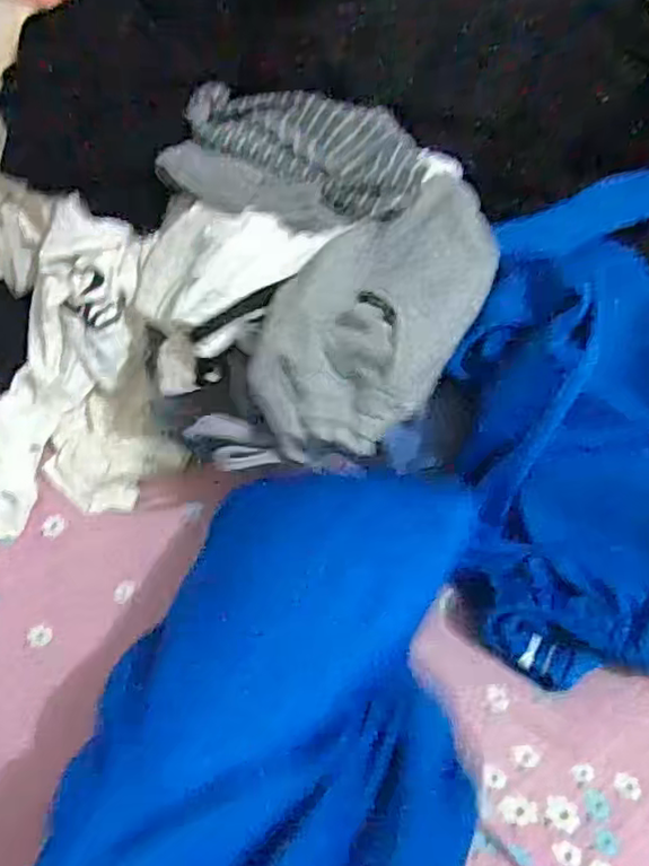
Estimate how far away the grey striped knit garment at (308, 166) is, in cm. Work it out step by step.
Edges: (185, 112), (462, 176)
Actual span ≈ 25.2 cm
Apparent span = sqrt((462 - 185)^2 + (176 - 112)^2) = 284 px
Focal length ≈ 710 px
Distance = focal length * actual span / apparent span = 710 * 25.2 / 284 = 63.0 cm
